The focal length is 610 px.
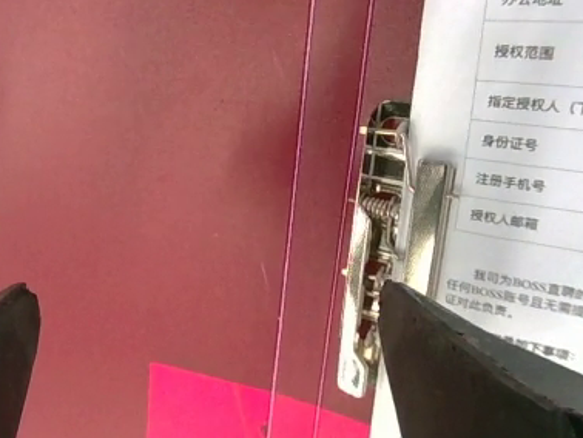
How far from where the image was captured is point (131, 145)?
22.2 centimetres

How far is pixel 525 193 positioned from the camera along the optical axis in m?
0.18

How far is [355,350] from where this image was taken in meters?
0.21

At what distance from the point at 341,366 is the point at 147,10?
0.14 meters

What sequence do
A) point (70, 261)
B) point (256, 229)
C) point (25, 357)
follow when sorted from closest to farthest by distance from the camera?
1. point (25, 357)
2. point (256, 229)
3. point (70, 261)

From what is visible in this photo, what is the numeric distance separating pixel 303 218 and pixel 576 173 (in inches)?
3.27

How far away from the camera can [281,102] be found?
20.1 cm

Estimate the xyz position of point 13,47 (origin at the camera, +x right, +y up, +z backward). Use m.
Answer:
(-0.109, 0.068, -0.225)

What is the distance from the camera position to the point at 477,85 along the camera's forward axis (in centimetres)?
18.1

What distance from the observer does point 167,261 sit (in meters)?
0.23

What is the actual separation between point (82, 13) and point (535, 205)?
0.17m

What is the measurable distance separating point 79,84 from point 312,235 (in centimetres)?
10.5

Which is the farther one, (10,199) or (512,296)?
(10,199)

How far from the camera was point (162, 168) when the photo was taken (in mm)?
221

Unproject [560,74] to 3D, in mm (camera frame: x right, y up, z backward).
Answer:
(73, 40, -174)

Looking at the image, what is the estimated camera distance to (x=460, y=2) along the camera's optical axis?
0.18 metres

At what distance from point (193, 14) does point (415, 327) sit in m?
0.13

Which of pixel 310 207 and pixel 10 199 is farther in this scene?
pixel 10 199

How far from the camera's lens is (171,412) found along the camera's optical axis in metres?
0.25

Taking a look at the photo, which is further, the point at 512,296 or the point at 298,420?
the point at 298,420

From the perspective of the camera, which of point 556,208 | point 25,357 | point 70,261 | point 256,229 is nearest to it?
point 25,357

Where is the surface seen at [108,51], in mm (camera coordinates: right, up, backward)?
(-67, 61, -215)
